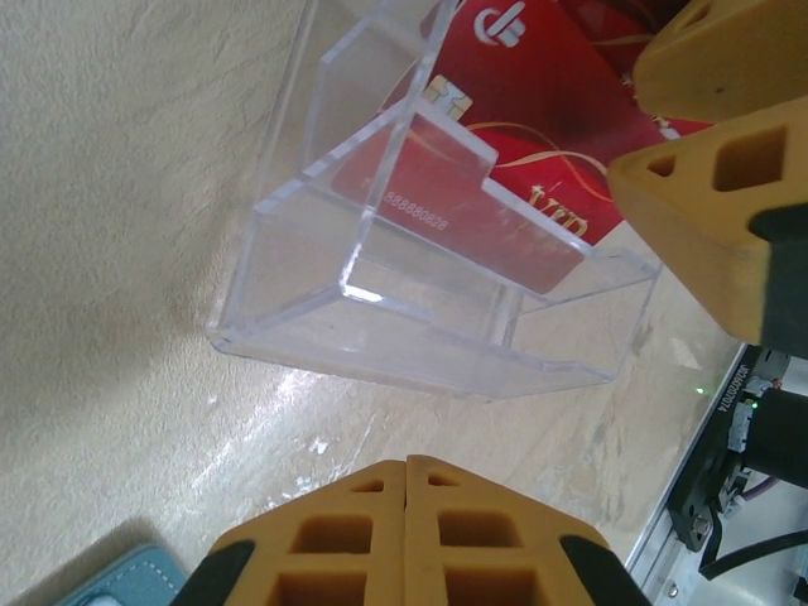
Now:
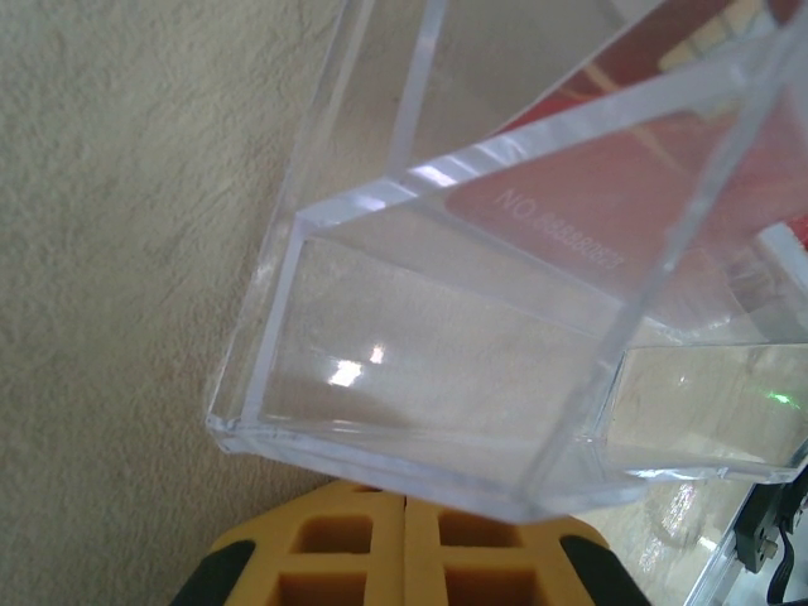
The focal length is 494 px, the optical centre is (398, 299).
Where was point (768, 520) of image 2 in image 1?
[697, 499]
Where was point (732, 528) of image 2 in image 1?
[664, 507]
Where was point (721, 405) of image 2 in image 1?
[622, 386]
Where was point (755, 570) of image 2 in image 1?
[694, 548]
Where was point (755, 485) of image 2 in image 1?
[683, 468]
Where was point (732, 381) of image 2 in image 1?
[631, 366]
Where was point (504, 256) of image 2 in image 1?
[387, 249]
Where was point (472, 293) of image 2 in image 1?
[366, 272]
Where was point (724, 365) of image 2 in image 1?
[617, 350]
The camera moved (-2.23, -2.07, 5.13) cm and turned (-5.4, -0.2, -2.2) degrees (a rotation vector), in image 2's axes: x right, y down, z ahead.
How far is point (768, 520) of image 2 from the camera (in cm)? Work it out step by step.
In image 1: (697, 499)
Lens distortion: small
Without the rotation = (697, 499) rotated by (5.4, 0.2, 2.2) degrees = (682, 458)
Shift in x = 682 − 768 = -86 px
Pixels from centre = 682 − 398 = 284 px
Depth = (focal length × move right − pixels from centre × move ahead) ÷ shift = (494 × (-2.23) − 284 × 5.13) ÷ (-86) = (-1101.62 − 1456.92) ÷ (-86) = -2558.54 ÷ (-86) = 29.8 cm
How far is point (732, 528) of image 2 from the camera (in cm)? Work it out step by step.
In image 1: (664, 507)
Lens distortion: small
Without the rotation = (664, 507) rotated by (5.4, 0.2, 2.2) degrees = (650, 464)
Shift in x = 650 − 732 = -82 px
Pixels from centre = 650 − 398 = 252 px
Depth = (focal length × move right − pixels from centre × move ahead) ÷ shift = (494 × (-2.23) − 252 × 5.13) ÷ (-82) = (-1101.62 − 1292.76) ÷ (-82) = -2394.38 ÷ (-82) = 29.2 cm
